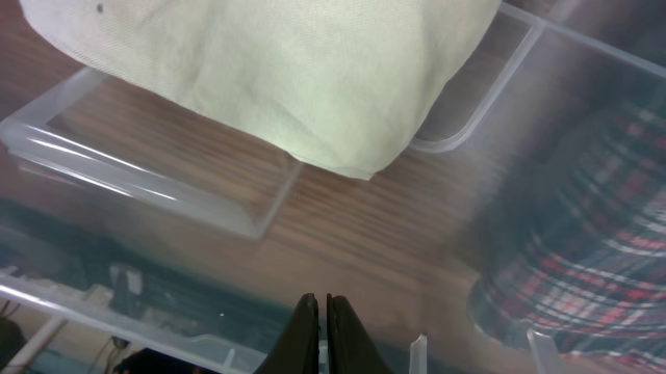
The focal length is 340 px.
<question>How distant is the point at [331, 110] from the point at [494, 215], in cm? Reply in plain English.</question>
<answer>As the crow flies, the point at [494, 215] to the point at [331, 110] is 14 cm.</answer>
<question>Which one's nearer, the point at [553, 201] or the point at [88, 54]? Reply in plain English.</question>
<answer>Between the point at [553, 201] and the point at [88, 54], the one more in the foreground is the point at [88, 54].</answer>
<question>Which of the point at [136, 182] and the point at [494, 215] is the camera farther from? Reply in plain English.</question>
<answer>In this photo, of the point at [136, 182] and the point at [494, 215], the more distant one is the point at [136, 182].</answer>
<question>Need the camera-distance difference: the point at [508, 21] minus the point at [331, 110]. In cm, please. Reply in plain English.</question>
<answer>Relative to the point at [331, 110], the point at [508, 21] is further back by 3 cm.</answer>
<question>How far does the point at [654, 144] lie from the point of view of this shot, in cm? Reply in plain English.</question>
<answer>The z-distance from the camera to the point at [654, 144] is 13 cm.</answer>
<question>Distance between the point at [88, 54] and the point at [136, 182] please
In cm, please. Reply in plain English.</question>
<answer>The segment joining the point at [88, 54] and the point at [136, 182] has a length of 15 cm.</answer>
